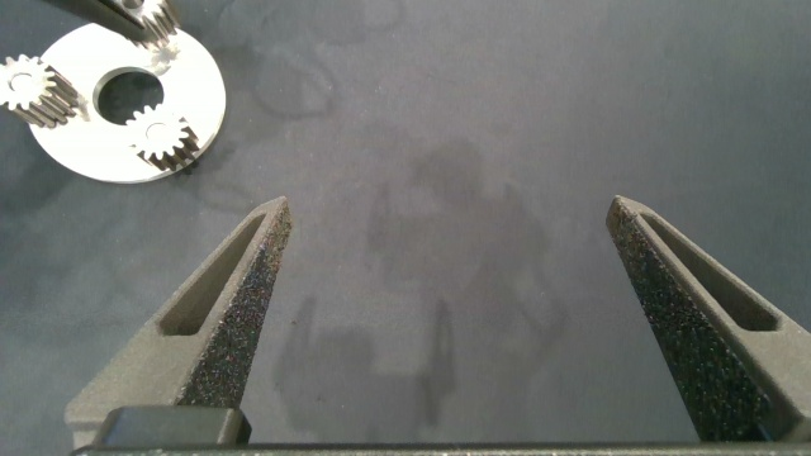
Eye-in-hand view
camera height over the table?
The camera is 32.2 centimeters above the table.
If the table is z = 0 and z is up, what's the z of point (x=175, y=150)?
Point (x=175, y=150) is 1.8 centimeters above the table.
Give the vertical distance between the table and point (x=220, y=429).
Measured up from the table, point (x=220, y=429) is at 25.2 centimeters.
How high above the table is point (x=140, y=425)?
Relative to the table, the height of point (x=140, y=425) is 25.1 centimeters.
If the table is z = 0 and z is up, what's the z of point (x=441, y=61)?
Point (x=441, y=61) is 0.0 centimeters above the table.
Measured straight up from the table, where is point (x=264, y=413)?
Measured up from the table, point (x=264, y=413) is at 0.0 centimeters.
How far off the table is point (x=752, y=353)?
Measured up from the table, point (x=752, y=353) is at 25.8 centimeters.
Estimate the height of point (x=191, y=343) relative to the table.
Relative to the table, the height of point (x=191, y=343) is 23.9 centimeters.
